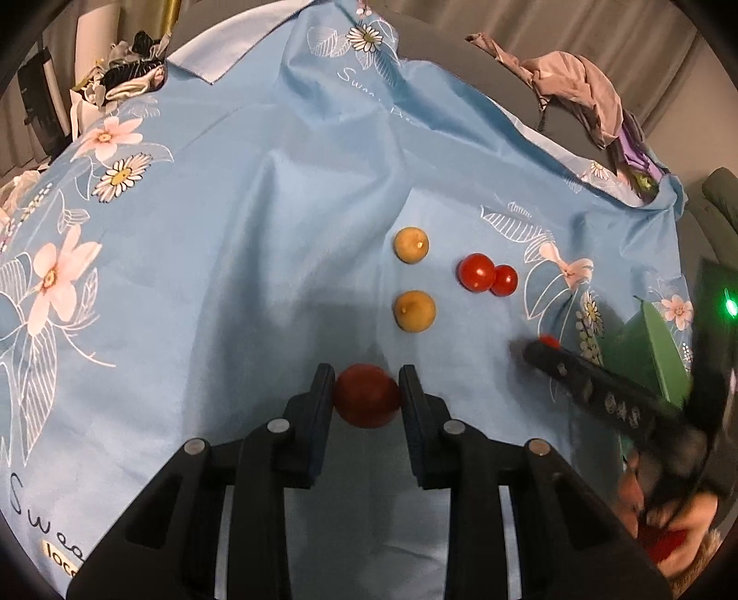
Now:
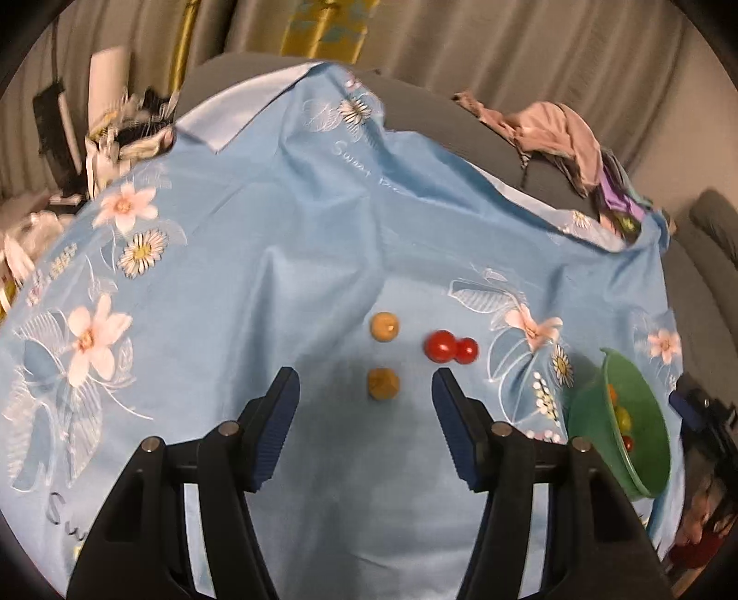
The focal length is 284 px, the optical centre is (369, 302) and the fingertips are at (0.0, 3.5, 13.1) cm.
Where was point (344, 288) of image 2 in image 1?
[363, 195]
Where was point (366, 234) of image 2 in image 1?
[385, 142]
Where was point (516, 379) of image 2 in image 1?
[556, 317]
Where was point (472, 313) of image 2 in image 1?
[505, 240]
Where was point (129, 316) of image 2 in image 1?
[98, 244]
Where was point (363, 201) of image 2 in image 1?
[379, 114]
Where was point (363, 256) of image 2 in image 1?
[384, 164]
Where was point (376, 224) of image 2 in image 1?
[395, 135]
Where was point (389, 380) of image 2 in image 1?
[422, 306]
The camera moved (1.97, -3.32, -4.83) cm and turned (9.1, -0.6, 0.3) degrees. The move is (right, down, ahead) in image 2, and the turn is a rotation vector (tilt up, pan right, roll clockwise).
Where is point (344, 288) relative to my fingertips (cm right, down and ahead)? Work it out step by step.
In image 1: (363, 195)
Lens distortion: too large to triangulate
Estimated depth ≈ 25.6 cm
Right of the camera = (x - centre x) · depth / focal length = (344 - 369) · 25.6 / 284 = -2.3 cm
Down from the camera = (y - centre y) · depth / focal length = (288 - 302) · 25.6 / 284 = -1.3 cm
From the fingertips = (right, down, depth) - fingertips = (-2.3, -1.3, 25.6) - (0.0, 3.5, 13.1) = (-2.3, -4.8, 12.5) cm
Between the fingers? no
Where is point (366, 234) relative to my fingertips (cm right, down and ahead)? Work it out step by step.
In image 1: (385, 142)
Lens distortion: too large to triangulate
Estimated depth ≈ 30.4 cm
Right of the camera = (x - centre x) · depth / focal length = (366 - 369) · 30.4 / 284 = -0.3 cm
Down from the camera = (y - centre y) · depth / focal length = (234 - 302) · 30.4 / 284 = -7.3 cm
From the fingertips = (right, down, depth) - fingertips = (-0.3, -7.3, 30.4) - (0.0, 3.5, 13.1) = (-0.3, -10.8, 17.3) cm
Between the fingers? no
